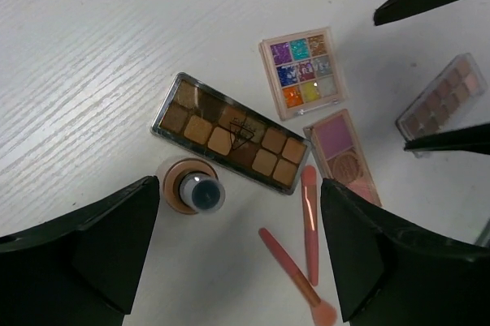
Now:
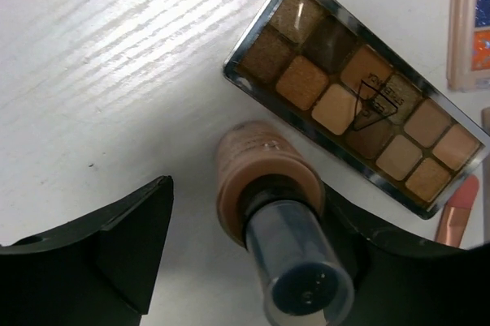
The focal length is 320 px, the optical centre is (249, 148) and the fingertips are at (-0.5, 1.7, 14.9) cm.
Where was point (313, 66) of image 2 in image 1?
[202, 119]
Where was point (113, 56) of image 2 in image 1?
[83, 132]
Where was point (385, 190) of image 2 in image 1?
[263, 182]
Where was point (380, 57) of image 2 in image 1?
[237, 108]
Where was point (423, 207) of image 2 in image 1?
[287, 188]
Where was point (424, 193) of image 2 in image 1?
[285, 180]
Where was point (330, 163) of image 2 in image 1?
[226, 173]
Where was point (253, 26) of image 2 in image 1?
[164, 103]
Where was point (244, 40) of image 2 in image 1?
[160, 112]
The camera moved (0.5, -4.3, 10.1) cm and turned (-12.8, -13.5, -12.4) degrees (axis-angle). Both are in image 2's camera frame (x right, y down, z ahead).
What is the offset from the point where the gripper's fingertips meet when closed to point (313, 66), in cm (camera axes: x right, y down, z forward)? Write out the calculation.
In image 1: (202, 119)
Lens distortion: small
With the camera's turn undone = (202, 119) rotated by (12.8, 13.5, 12.4) degrees = (293, 43)
Shift in y = 43 − 66 = -23 px
Pixels from centre = 43 − 148 = -105 px
Depth = (focal length × move down − pixels from centre × move ahead) ÷ shift = (320 × (-4.3) − (-105) × 10.1) ÷ (-23) = (-1376 − (-1060.5)) ÷ (-23) = -315.5 ÷ (-23) = 13.7 cm
Right of the camera = (x − centre x) × depth ÷ focal length = (313 − 249) × 13.7 ÷ 320 = 2.7 cm
Down from the camera = (y − centre y) × depth ÷ focal length = (66 − 148) × 13.7 ÷ 320 = -3.5 cm
From the fingertips = (right, down, depth) − fingertips = (2.7, -3.5, 13.7) − (-0.5, 1.7, 14.9) = (3.2, -5.2, -1.2) cm
Between the fingers? no
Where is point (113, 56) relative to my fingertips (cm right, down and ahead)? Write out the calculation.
In image 1: (83, 132)
Lens distortion: small
With the camera's turn undone = (83, 132) rotated by (12.8, 13.5, 12.4) degrees = (178, 37)
Shift in x = 178 − 113 = 65 px
Pixels from centre = 178 − 249 = -71 px
Depth = (focal length × move right − pixels from centre × move ahead) ÷ shift = (320 × 0.5 − (-71) × 10.1) ÷ 65 = (160 − (-717.1)) ÷ 65 = 877.1 ÷ 65 = 13.5 cm
Right of the camera = (x − centre x) × depth ÷ focal length = (113 − 249) × 13.5 ÷ 320 = -5.7 cm
Down from the camera = (y − centre y) × depth ÷ focal length = (56 − 148) × 13.5 ÷ 320 = -3.9 cm
From the fingertips = (right, down, depth) − fingertips = (-5.7, -3.9, 13.5) − (-0.5, 1.7, 14.9) = (-5.2, -5.6, -1.4) cm
Between the fingers? no
